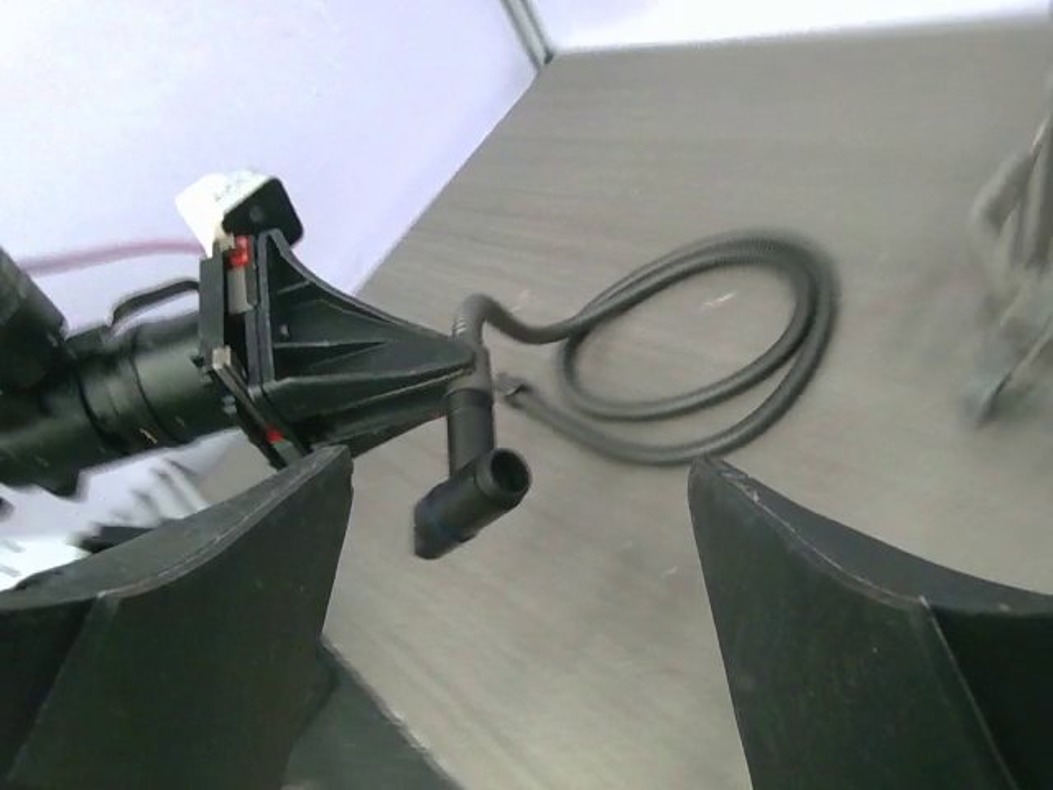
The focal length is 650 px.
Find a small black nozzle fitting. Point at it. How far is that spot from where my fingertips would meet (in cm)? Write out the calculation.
Where the fingertips would meet: at (516, 472), depth ≈ 14.9 cm
Small black nozzle fitting: at (487, 486), depth ≈ 22.4 cm
Ahead = object depth - fingertip depth = 22.4 - 14.9 = 7.5 cm
Right of the fingertips ≈ -1.1 cm
Down from the fingertips ≈ 1.4 cm
Distance = √(ahead² + right² + down²) = √(7.5² + (-1.1)² + 1.4²) = 7.7 cm
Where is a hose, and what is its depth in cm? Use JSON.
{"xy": [787, 255], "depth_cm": 46.0}
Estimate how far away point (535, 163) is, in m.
0.700
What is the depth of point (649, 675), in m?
0.354
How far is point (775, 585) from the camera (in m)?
0.098
